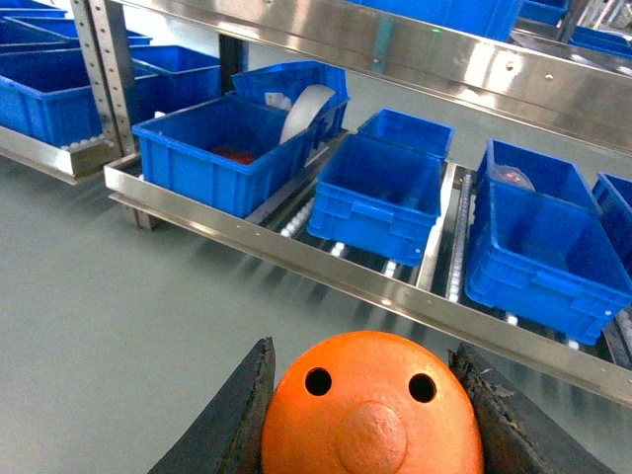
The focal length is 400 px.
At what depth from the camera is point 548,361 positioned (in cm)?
94.2

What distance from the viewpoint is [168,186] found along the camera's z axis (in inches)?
43.37

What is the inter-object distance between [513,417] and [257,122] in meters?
1.460

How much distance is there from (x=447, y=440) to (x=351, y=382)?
0.020 meters

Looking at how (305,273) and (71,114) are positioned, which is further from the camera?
(71,114)

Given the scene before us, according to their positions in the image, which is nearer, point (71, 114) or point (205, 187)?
point (205, 187)

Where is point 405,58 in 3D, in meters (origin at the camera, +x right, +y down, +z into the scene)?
(0.141, -0.315, 0.661)

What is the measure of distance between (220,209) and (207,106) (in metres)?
0.433

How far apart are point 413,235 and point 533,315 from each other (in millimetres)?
358

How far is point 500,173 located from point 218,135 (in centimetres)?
102.0

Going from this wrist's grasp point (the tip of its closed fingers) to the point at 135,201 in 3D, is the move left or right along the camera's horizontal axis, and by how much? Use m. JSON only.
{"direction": "left", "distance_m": 0.557}

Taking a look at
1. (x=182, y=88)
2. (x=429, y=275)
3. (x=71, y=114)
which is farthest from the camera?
(x=182, y=88)

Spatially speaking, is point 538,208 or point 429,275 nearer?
point 429,275

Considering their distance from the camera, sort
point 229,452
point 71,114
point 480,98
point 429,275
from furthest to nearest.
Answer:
point 71,114 → point 429,275 → point 480,98 → point 229,452

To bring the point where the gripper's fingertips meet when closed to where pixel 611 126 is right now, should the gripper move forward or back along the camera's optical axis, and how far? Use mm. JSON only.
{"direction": "forward", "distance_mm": 516}

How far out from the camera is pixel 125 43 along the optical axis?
1.061m

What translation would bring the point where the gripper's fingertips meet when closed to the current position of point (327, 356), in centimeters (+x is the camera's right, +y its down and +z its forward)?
(-0.8, 0.1, -1.8)

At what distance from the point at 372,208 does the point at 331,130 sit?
0.813 metres

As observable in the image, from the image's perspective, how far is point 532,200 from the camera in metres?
1.226

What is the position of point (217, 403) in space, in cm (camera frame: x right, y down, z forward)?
(-1.9, 2.9, 7.1)

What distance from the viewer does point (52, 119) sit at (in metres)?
1.168

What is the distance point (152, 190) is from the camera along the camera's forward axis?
3.636 feet

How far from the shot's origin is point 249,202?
41.69 inches

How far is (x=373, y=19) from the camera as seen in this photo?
0.643 meters

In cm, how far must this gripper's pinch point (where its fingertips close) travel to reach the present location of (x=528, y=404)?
4.2

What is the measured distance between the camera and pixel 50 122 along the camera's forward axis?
1.167m

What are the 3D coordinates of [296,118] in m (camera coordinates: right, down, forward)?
(-0.083, -0.432, 1.330)
